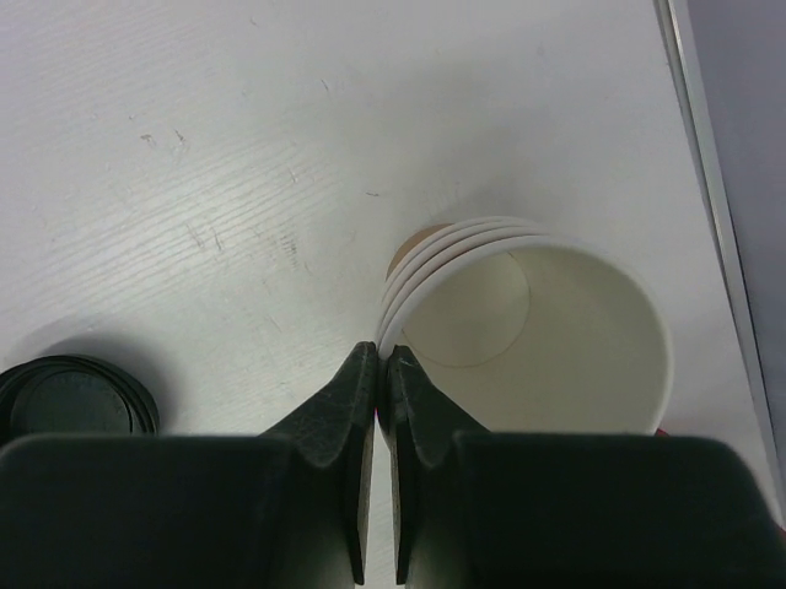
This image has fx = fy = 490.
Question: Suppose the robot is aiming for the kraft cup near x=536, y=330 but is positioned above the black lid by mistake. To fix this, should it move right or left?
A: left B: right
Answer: B

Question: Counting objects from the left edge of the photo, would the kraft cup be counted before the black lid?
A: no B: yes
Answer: A

